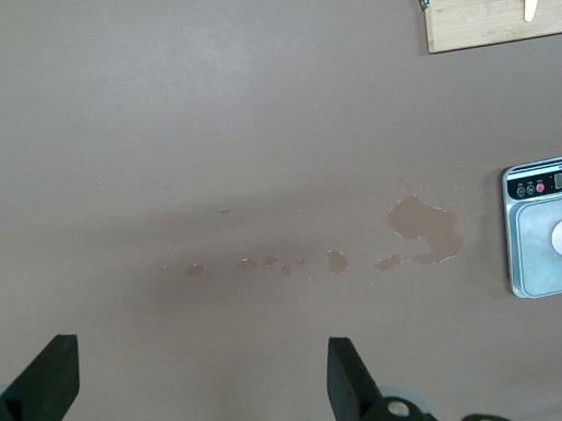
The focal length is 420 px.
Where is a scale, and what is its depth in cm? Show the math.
Position in the image: (539, 190)
Endpoints: (539, 161), (539, 297)
Size in pixels = 297 - 161 = 136 px
True size ≈ 20.0 cm
Distance = focal length * true size / size in pixels = 420 * 20.0 / 136 = 61.8 cm
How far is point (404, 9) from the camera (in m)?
0.57
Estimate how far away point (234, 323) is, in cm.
63.3
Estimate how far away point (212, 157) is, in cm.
59.1
